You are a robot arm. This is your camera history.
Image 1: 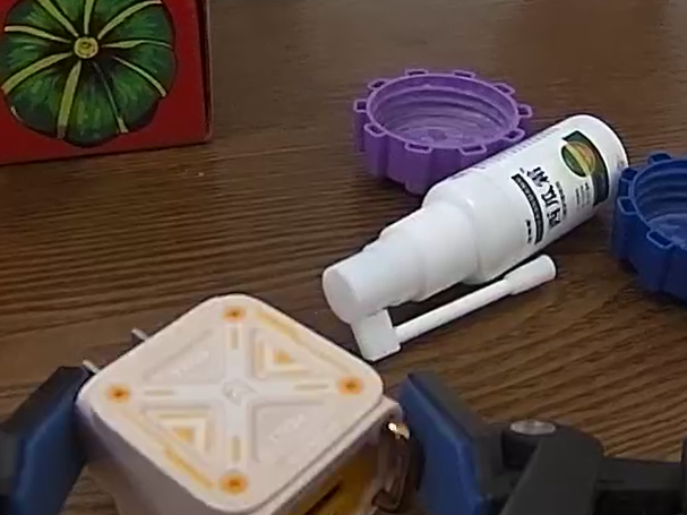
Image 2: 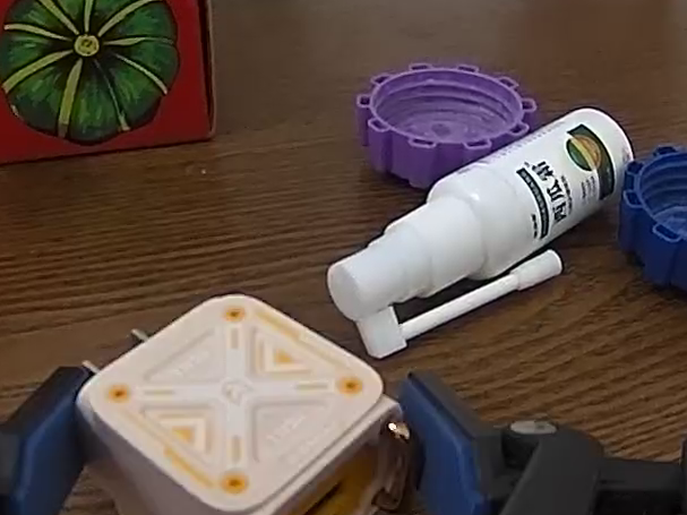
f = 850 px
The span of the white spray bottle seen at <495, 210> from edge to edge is 3.3 centimetres.
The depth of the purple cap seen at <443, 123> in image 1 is 25.3 centimetres.
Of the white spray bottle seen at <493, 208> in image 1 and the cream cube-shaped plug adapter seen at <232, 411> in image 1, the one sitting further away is the white spray bottle.
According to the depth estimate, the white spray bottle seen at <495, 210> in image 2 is 19.7 centimetres from the camera.
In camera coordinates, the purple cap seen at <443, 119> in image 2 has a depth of 25.0 centimetres.
